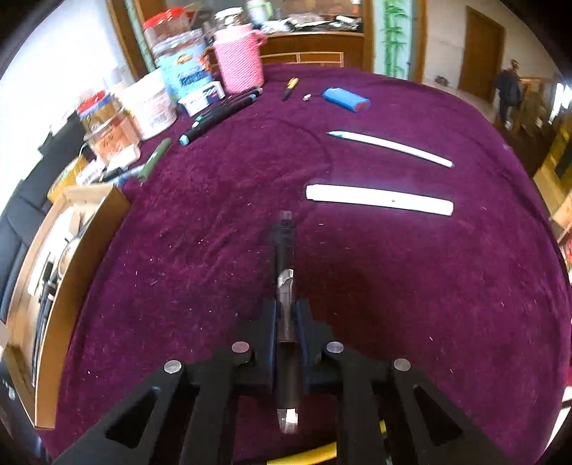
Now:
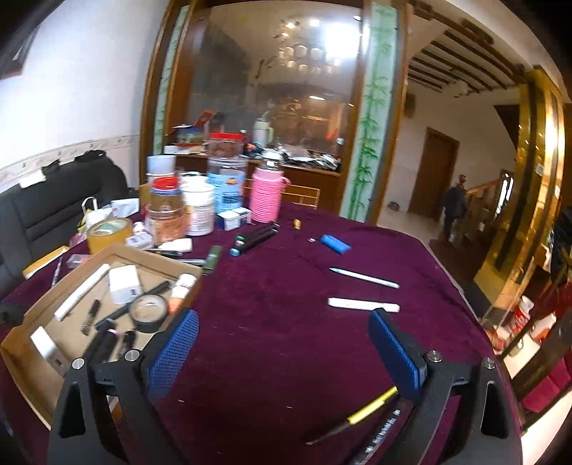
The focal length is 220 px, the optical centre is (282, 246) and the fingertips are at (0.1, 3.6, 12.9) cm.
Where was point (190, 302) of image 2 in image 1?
[104, 235]
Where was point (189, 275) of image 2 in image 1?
[105, 198]
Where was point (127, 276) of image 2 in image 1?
[65, 223]
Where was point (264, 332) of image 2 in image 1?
[178, 264]
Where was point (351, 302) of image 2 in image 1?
[355, 192]
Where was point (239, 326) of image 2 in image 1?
[148, 257]
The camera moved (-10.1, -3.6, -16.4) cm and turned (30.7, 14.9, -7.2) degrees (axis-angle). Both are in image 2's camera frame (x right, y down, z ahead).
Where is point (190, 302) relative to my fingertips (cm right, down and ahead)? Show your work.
In image 1: (104, 235)
Lens distortion: too large to triangulate
Estimated depth ≈ 27.4 cm
Right of the camera ≈ -12.5 cm
Down from the camera ≈ 7.7 cm
Offset = (right, down, depth) - fingertips = (-12.5, 7.7, 27.4) - (0.1, 3.6, 12.9) = (-12.6, 4.1, 14.5) cm
Between the fingers? no
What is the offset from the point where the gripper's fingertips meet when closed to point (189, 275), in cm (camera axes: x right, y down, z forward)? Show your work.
In image 1: (105, 198)
Lens distortion: too large to triangulate
Estimated depth ≈ 29.8 cm
Right of the camera ≈ -13.5 cm
Down from the camera ≈ 4.3 cm
Offset = (right, down, depth) - fingertips = (-13.5, 4.3, 29.8) - (0.1, 3.6, 12.9) = (-13.6, 0.7, 16.9) cm
Between the fingers? no
